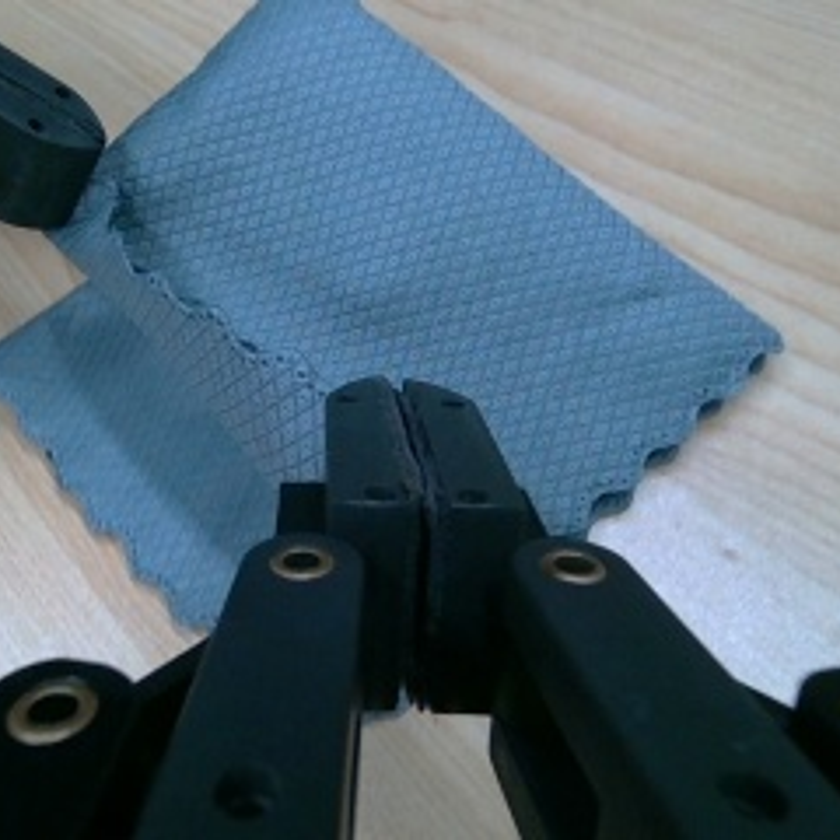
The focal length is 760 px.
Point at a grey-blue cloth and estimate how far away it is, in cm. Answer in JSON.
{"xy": [330, 236], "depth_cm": 14.3}
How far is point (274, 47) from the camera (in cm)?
14.9
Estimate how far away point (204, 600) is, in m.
0.132
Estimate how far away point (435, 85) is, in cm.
14.4
